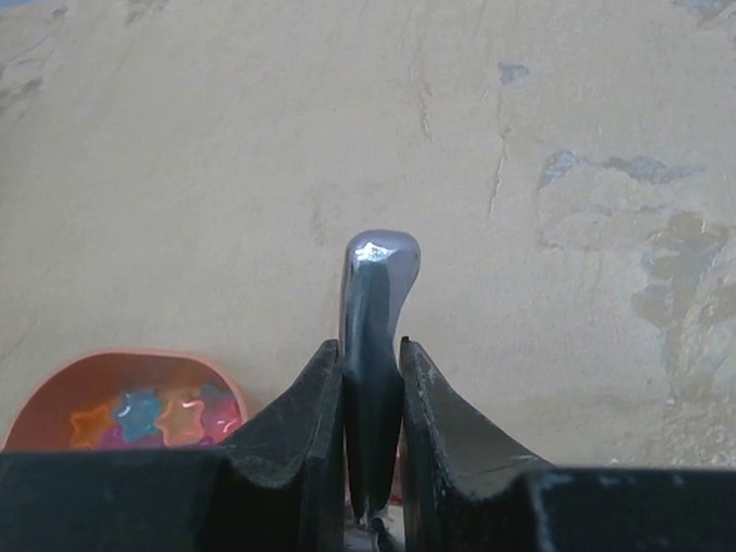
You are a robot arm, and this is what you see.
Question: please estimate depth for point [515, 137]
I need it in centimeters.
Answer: 29.7

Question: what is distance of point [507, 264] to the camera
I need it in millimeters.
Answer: 263

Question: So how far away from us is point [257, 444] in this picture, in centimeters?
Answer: 8.3

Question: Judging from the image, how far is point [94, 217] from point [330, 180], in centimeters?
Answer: 13.9

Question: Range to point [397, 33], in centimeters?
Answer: 35.6

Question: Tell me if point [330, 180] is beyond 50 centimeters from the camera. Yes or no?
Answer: no

